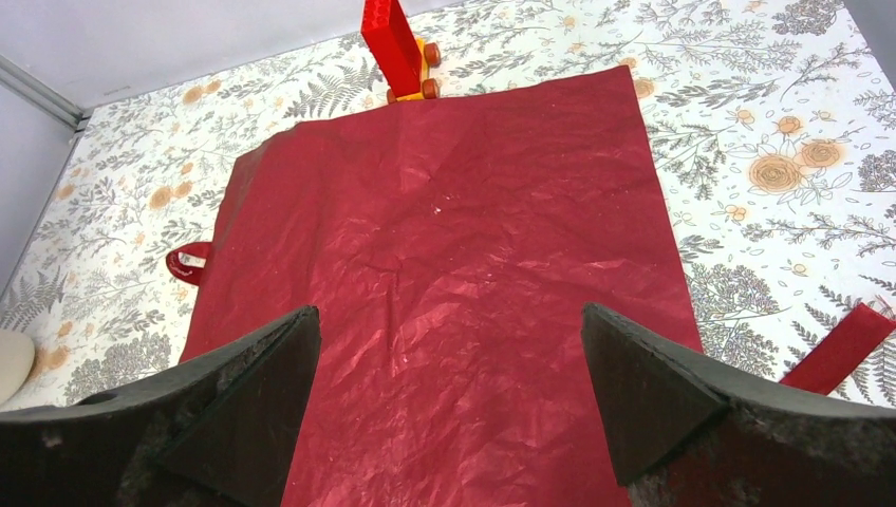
Tool tip moves 3 cm along its heading. Still short of the ribbon strip at pixel (840, 349) afterwards? True or false? -> true
is the ribbon strip at pixel (840, 349) left of the jaws
True or false? -> false
